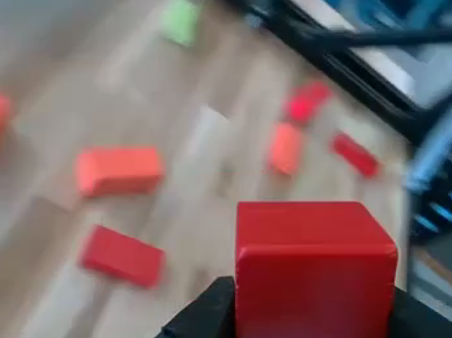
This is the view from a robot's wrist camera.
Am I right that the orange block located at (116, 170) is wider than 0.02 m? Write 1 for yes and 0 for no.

1

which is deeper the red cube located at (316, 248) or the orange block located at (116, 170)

The orange block.

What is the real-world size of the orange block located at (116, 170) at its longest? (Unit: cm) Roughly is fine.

7 cm.

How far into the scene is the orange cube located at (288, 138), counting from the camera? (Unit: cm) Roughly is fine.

51 cm.

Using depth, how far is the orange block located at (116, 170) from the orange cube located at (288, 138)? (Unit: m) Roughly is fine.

0.23 m.

